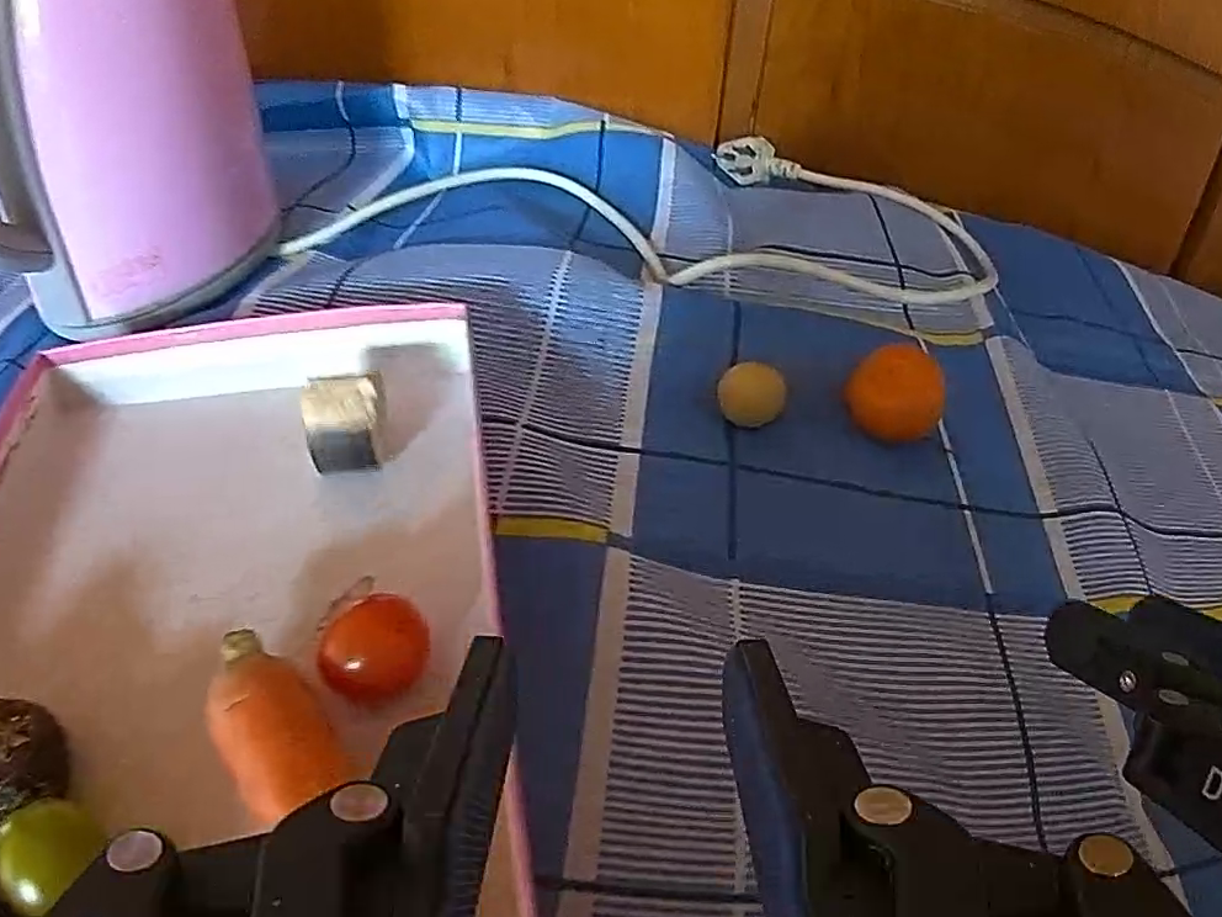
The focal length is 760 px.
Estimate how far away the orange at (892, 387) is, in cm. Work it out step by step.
Physical span: about 4.0 cm
Edges: (873, 350), (918, 439)
Span in the image = sqrt((918 - 873)^2 + (439 - 350)^2) = 100 px
Depth = focal length * physical span / span in the image = 760 * 4.0 / 100 = 30.4 cm
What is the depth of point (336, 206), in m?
0.388
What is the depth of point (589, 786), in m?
0.181
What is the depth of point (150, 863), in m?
0.062
